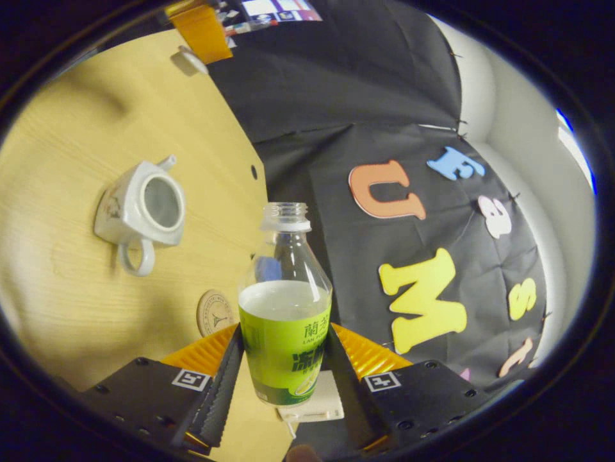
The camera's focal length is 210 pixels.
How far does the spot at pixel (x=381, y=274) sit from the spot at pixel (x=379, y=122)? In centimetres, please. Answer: About 109.0 centimetres
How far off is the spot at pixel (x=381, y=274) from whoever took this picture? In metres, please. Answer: About 0.655 metres
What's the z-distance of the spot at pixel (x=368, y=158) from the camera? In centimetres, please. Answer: About 94.0 centimetres
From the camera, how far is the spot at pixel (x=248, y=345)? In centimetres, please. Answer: About 10.5 centimetres
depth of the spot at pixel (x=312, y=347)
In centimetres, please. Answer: About 10.3 centimetres
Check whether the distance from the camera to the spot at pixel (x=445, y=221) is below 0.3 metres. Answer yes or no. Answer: No
